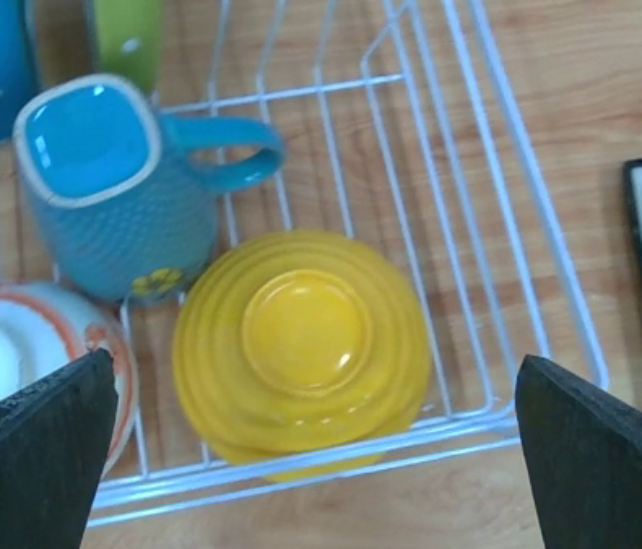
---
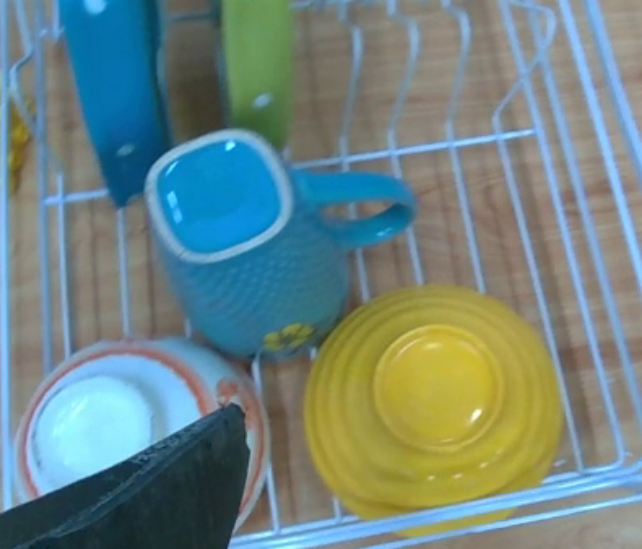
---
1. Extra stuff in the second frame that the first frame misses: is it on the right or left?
left
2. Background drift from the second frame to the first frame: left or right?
left
